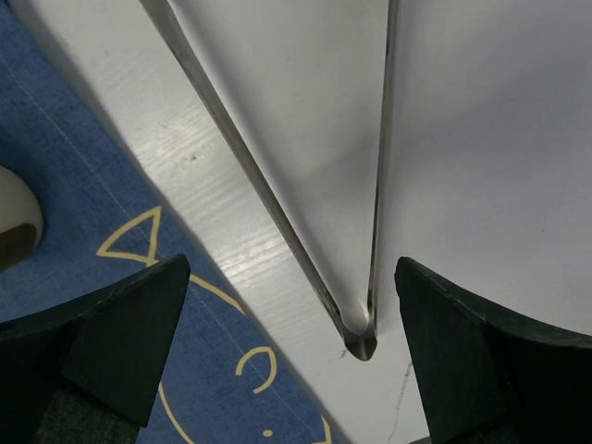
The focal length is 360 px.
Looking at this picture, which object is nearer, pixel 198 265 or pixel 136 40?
pixel 136 40

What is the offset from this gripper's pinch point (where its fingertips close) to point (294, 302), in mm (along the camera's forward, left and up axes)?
(82, 0, -34)

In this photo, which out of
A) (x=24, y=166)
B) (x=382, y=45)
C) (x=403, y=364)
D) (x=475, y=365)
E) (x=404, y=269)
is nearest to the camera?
(x=475, y=365)

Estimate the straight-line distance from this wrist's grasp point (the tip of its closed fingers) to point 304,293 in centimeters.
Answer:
8.5

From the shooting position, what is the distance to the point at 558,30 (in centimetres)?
17.4

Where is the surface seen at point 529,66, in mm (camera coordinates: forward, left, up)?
(179, -113, 77)

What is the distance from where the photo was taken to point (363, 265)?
0.22m

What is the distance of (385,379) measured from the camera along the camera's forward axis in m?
0.25

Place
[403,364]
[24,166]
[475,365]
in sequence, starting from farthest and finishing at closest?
1. [403,364]
2. [24,166]
3. [475,365]

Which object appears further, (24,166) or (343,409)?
(343,409)

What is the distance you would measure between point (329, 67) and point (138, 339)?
15.2 cm

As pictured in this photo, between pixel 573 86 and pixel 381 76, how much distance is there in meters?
0.10

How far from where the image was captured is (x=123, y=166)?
0.675 ft

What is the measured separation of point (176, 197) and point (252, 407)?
156 millimetres

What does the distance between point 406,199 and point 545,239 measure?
0.08 m

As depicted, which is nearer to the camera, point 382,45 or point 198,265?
point 382,45

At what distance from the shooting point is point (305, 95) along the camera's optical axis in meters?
0.19

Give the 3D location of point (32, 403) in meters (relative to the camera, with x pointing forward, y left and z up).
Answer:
(0.067, 0.051, -0.034)

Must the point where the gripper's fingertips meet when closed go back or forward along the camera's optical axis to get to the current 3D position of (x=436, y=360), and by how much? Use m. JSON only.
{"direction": "back", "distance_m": 0.045}

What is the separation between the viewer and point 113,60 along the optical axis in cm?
19.2

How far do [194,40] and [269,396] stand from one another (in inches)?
8.95

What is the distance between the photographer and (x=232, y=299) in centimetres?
23.0

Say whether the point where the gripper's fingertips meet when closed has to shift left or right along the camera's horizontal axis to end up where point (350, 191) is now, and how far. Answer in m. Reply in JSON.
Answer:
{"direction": "right", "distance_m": 0.032}

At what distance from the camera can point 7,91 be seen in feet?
0.63

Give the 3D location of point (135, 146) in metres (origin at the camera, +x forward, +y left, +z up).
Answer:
(0.206, 0.096, 0.042)

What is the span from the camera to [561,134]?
18.8cm

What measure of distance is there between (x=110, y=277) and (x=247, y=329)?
92 mm
